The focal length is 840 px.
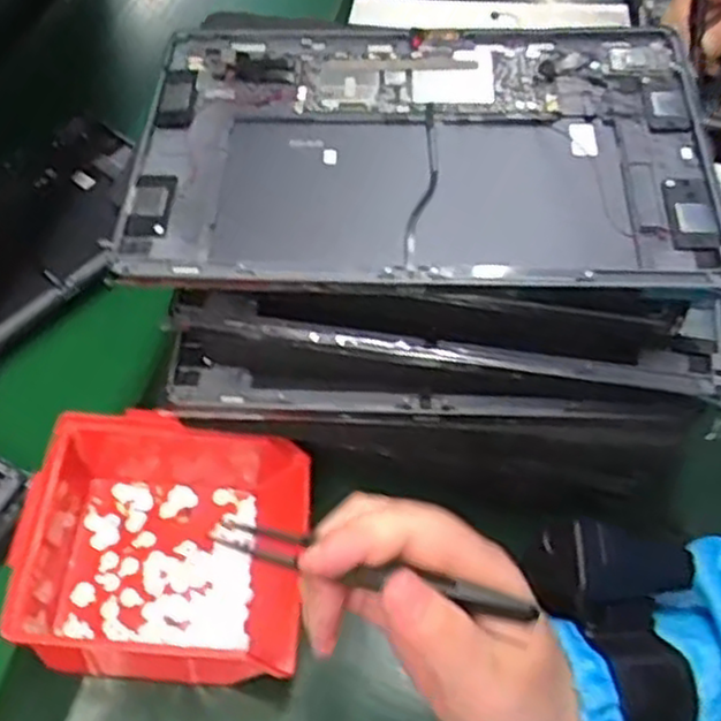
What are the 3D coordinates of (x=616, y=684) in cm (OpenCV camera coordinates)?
(9.3, 11.9, 31.7)

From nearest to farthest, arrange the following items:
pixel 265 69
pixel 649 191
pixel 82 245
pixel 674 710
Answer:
pixel 674 710 < pixel 649 191 < pixel 265 69 < pixel 82 245

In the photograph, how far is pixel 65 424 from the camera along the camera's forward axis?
1.408ft

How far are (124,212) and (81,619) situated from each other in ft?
0.704

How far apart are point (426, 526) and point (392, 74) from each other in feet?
0.772

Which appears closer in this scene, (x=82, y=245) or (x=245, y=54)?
(x=245, y=54)

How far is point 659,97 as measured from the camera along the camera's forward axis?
402 millimetres

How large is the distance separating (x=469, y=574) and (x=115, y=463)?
10.30 inches

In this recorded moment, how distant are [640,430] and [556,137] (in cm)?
14.0

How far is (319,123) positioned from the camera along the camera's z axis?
1.319 ft

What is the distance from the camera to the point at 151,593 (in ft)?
1.435

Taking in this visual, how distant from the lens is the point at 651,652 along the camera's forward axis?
0.335m

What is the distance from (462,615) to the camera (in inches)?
11.10

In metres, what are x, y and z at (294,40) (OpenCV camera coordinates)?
(-0.035, -0.165, 0.432)

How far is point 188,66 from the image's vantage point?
422 millimetres

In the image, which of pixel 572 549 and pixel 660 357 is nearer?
pixel 572 549

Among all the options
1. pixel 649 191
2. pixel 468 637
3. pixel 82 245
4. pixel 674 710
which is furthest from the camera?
pixel 82 245

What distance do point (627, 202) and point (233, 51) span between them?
20.9 cm

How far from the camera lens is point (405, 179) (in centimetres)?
39.0

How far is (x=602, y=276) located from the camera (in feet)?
1.129

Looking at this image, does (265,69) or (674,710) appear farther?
(265,69)

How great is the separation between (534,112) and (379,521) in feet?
0.724

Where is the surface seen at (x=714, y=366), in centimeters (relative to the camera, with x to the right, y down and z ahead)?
(15.5, 0.3, 38.4)
